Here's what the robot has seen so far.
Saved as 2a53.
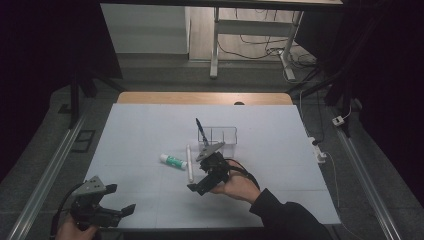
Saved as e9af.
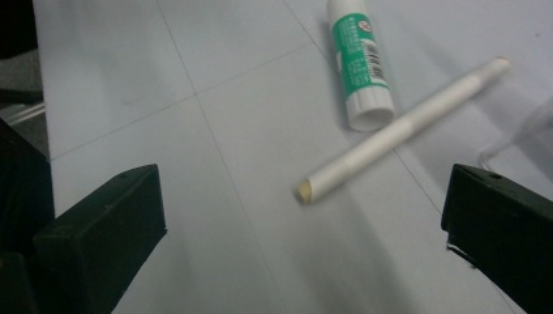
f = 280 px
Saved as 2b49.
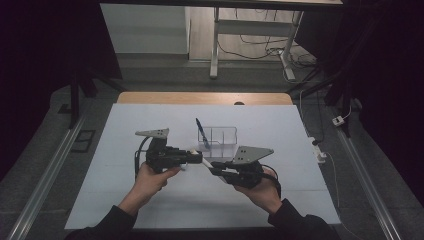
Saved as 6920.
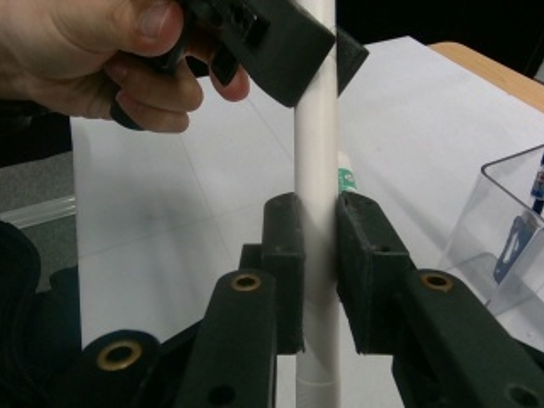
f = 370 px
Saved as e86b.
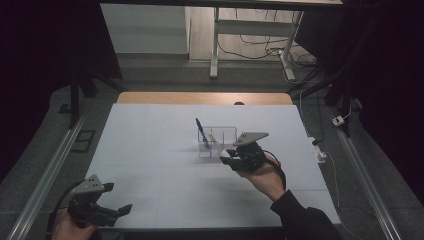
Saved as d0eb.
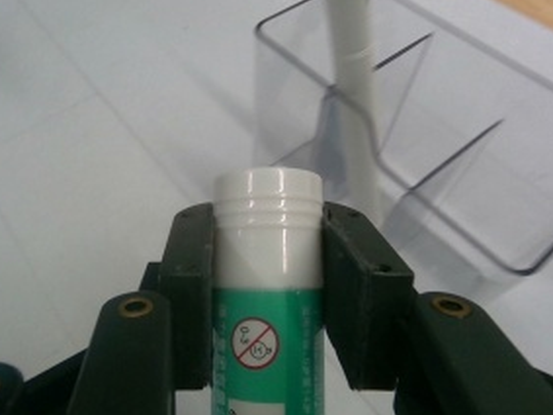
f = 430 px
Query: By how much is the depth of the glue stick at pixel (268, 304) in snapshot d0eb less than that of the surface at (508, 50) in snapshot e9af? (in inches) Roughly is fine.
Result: 4 in
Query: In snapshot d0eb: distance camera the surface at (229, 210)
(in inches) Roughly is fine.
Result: Approx. 4 in
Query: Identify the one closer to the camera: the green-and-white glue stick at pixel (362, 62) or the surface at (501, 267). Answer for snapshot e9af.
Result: The surface at (501, 267)
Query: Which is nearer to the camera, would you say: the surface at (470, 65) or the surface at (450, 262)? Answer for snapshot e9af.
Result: The surface at (450, 262)
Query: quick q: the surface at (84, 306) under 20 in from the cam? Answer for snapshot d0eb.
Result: Yep
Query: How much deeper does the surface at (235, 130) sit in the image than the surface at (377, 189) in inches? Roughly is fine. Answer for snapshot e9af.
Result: Approx. 1 in
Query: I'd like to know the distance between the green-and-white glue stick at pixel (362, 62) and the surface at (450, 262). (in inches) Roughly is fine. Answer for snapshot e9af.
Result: Approx. 4 in
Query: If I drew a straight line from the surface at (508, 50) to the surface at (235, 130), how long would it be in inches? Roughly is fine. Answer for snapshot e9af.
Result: Approx. 7 in
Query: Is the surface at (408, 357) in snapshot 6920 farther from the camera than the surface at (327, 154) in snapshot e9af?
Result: Nope
